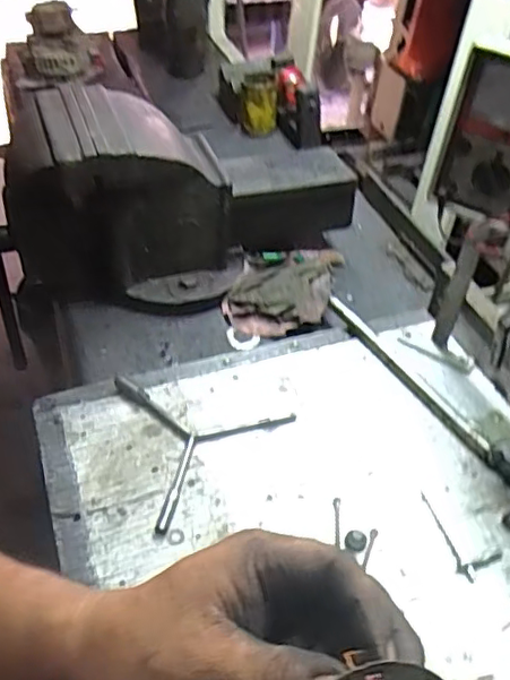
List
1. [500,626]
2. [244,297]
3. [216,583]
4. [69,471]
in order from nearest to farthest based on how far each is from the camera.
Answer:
[216,583]
[500,626]
[69,471]
[244,297]

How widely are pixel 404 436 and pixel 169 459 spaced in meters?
0.289

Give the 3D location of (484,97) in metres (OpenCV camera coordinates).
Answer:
(0.233, -0.246, 0.675)

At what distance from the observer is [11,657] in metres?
0.312

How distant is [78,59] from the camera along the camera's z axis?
1.289 m

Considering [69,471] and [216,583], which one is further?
[69,471]

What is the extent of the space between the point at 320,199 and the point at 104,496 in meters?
0.565

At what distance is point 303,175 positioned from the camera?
101.2 centimetres

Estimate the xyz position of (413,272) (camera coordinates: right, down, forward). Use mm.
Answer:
(267, -115, 1119)

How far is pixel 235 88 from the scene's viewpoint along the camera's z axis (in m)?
1.369

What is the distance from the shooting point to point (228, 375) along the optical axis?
34.04 inches

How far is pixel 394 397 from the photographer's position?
2.806ft

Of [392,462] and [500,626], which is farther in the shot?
[392,462]

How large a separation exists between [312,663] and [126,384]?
0.606 metres

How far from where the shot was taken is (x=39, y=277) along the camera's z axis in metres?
0.939

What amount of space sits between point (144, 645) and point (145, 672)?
0.033ft

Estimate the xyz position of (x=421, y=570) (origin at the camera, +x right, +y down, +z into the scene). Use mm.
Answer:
(172, 239, 685)

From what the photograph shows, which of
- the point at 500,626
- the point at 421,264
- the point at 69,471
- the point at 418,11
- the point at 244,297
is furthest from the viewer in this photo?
the point at 418,11

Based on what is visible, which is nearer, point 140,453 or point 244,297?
point 140,453

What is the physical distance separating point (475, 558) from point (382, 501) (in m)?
0.110

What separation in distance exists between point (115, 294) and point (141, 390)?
0.678 ft

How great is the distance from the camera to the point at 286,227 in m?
1.024

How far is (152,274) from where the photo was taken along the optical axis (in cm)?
96.8
